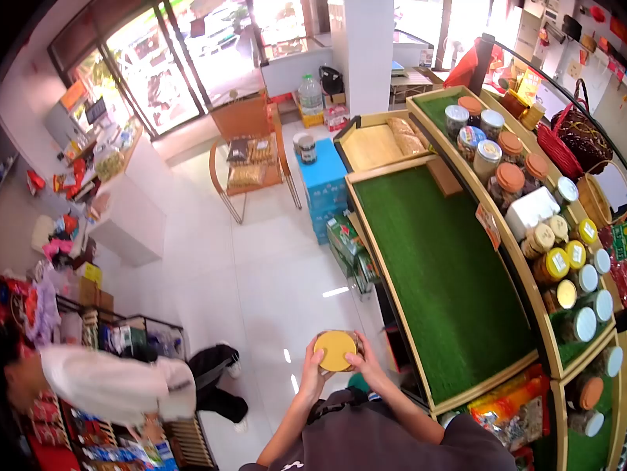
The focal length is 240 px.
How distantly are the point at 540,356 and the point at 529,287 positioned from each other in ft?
0.821

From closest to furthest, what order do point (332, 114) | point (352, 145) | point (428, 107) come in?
point (428, 107)
point (352, 145)
point (332, 114)

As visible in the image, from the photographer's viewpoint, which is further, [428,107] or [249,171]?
[249,171]

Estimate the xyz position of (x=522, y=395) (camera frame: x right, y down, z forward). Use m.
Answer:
(0.847, 0.649, 0.527)

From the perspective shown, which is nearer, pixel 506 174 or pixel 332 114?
pixel 506 174

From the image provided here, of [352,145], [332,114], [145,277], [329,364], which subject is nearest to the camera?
[329,364]

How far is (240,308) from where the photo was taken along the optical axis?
1667 millimetres

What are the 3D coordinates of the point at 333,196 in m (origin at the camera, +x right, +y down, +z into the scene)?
(0.118, -0.229, 1.411)

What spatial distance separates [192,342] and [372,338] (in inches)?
53.30

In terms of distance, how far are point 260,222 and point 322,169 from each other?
35.67 inches

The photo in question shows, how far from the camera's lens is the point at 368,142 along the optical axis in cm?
149.4

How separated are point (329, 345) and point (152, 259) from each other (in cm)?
222.1

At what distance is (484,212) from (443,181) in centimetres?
55.2

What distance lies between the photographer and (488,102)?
2.505ft

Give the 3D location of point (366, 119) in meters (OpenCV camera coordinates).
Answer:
(0.365, -0.838, 1.563)

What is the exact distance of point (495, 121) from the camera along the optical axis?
0.576 m

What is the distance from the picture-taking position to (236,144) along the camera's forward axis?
1665 mm

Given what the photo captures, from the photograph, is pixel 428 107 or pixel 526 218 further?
pixel 428 107

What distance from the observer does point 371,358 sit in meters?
0.488

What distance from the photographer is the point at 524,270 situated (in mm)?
497

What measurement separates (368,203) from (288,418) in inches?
39.93

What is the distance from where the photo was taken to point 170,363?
27.68 inches

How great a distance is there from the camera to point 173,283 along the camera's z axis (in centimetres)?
187.1
